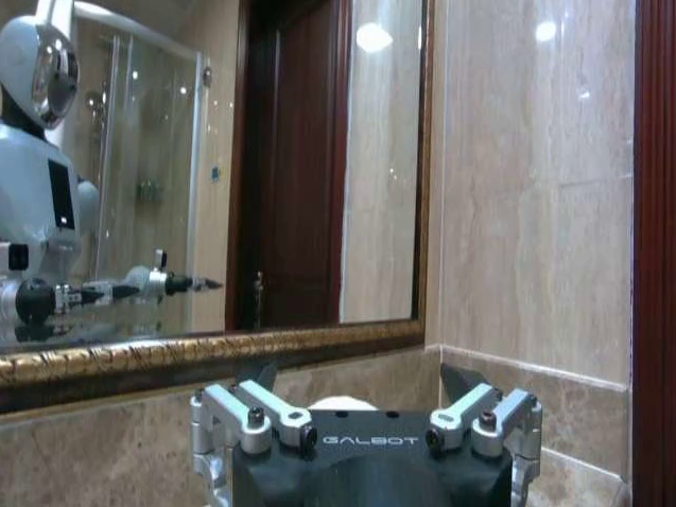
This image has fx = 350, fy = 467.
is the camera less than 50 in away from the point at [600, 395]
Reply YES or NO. YES.
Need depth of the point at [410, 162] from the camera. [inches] About 39.3 in from the camera.
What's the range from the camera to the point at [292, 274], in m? Around 1.504 m.
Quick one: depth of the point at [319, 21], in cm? The depth is 145.6 cm.
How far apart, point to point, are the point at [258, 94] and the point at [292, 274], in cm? That's roughly 72.2 cm.
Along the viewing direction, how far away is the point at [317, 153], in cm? Maybe 142.4 cm.
